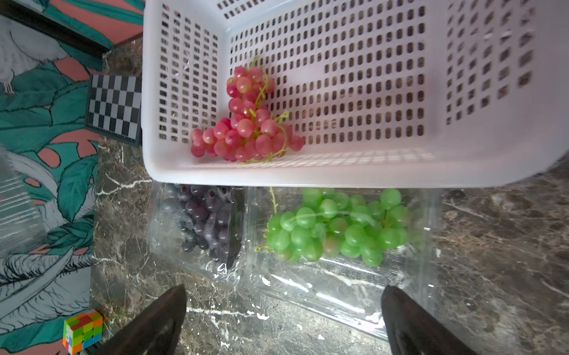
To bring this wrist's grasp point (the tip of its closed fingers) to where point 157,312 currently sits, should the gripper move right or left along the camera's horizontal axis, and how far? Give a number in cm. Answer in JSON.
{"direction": "left", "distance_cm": 4.7}

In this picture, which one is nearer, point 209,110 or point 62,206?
point 209,110

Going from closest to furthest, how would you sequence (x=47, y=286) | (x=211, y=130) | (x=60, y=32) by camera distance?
(x=211, y=130)
(x=60, y=32)
(x=47, y=286)

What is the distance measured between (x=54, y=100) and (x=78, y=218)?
286 mm

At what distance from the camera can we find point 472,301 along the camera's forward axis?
0.596 ft

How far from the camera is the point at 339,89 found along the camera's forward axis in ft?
0.765

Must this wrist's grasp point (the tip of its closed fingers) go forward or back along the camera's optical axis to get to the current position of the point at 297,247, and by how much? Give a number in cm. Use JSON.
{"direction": "forward", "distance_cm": 9.6}

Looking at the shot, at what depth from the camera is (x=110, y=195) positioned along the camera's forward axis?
0.496 m

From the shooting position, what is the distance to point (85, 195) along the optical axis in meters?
0.552

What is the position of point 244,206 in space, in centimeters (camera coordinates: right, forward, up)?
(-4.4, 23.4, -2.7)

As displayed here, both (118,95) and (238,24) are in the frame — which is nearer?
(238,24)

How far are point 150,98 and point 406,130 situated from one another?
0.296 meters

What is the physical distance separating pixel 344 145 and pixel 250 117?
0.368ft

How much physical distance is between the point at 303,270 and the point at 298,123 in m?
0.177

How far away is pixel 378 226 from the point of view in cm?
18.4

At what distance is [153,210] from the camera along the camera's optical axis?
0.354 m

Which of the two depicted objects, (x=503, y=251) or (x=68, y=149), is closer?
(x=503, y=251)

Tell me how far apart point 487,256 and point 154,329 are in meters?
0.253

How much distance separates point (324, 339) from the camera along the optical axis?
24.4cm

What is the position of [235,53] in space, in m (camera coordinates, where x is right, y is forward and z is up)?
(-0.071, 0.308, 0.186)

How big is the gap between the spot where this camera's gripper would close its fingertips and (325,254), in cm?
10.2

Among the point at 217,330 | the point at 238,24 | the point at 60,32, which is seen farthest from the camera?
the point at 60,32

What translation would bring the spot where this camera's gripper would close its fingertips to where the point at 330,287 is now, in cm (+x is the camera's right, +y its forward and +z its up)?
(5.8, 14.6, -6.8)

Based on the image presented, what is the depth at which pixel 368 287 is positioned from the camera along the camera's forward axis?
0.222 meters

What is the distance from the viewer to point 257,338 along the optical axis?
288 millimetres

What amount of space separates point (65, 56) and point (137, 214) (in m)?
0.429

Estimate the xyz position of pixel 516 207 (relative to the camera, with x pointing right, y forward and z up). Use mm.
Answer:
(201, 170, -20)
